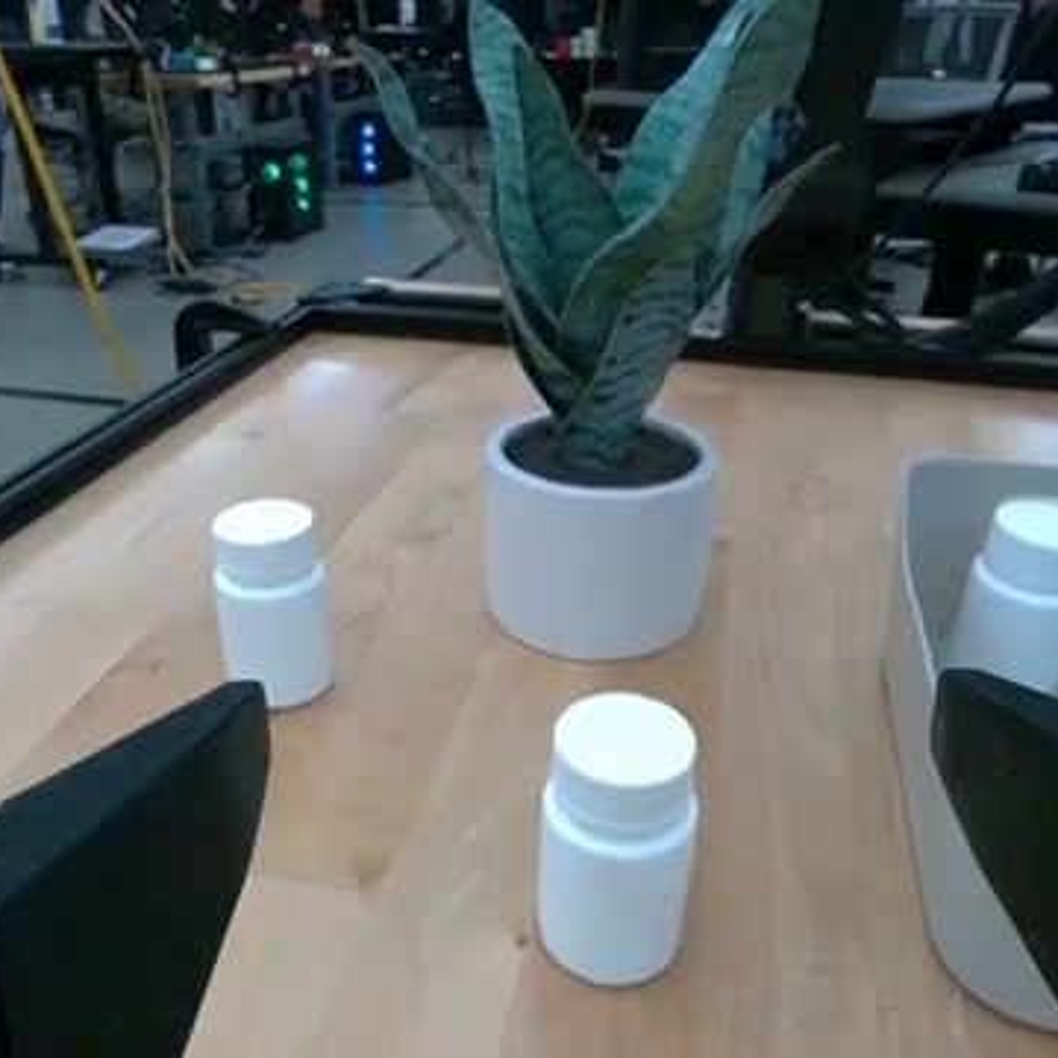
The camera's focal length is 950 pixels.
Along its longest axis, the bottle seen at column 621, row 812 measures 80 mm.
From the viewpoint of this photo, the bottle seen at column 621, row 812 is 230 mm away.
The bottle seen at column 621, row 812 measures 38 mm across.
